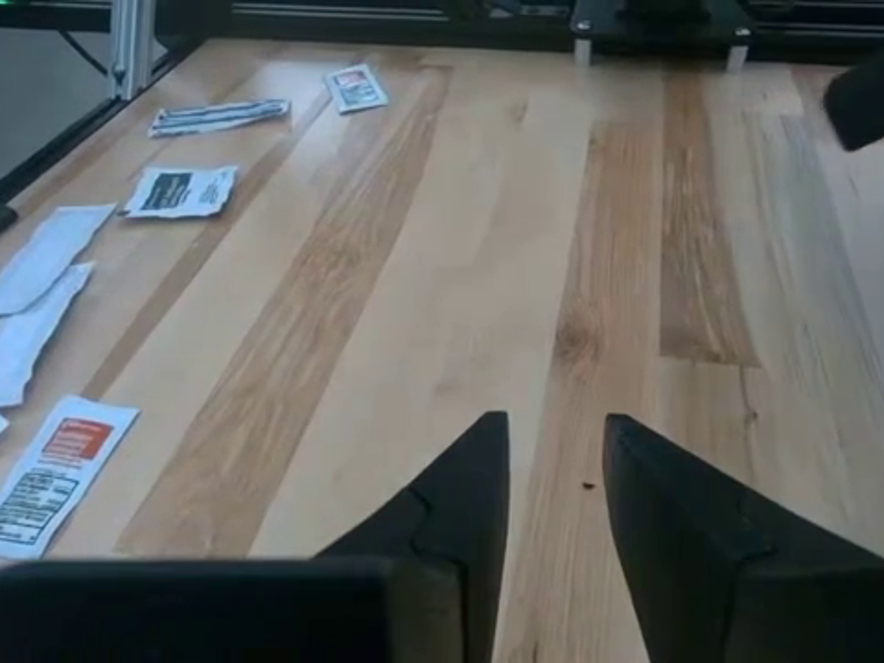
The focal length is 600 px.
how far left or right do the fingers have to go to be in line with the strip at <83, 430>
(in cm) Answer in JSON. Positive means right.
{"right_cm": -17.2}
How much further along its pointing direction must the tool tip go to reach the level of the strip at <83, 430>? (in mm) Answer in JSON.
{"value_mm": 106}
